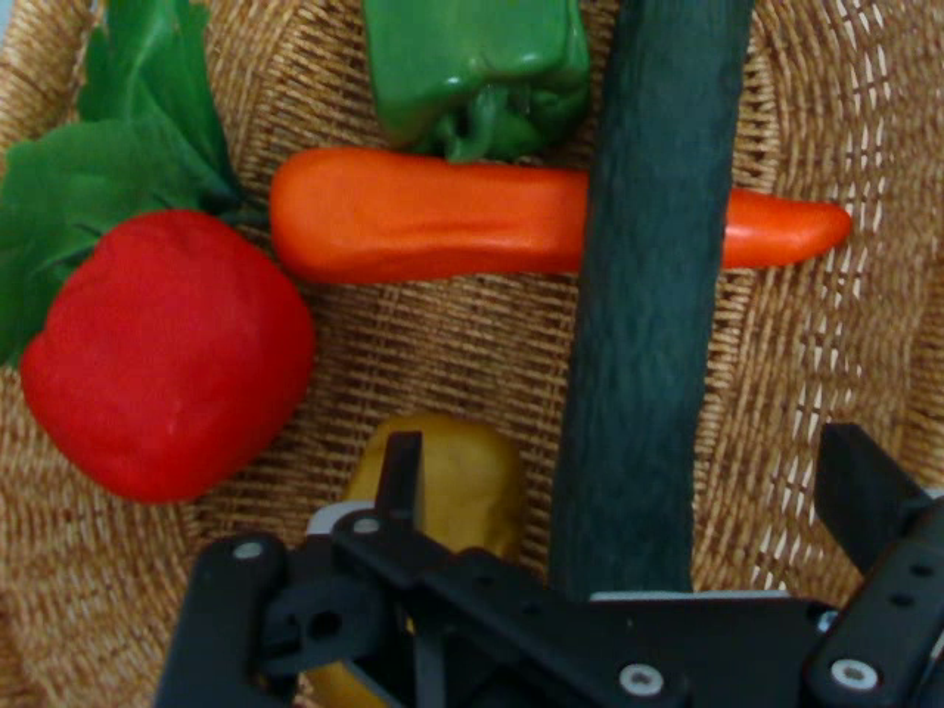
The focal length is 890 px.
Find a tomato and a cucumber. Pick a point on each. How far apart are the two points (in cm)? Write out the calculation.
Tomato: at (162, 354), depth ≈ 23.4 cm
Cucumber: at (649, 297), depth ≈ 22.5 cm
Offset in the image plane ≈ 12.6 cm
Depth offset = 23.4 − 22.5 = 0.9 cm
Total distance = √(offset in the image plane² + depth offset²) = √(12.6² + 0.9²) = 12.6 cm
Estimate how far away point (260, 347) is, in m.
0.246
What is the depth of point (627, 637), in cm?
10.1
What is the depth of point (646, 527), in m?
0.213
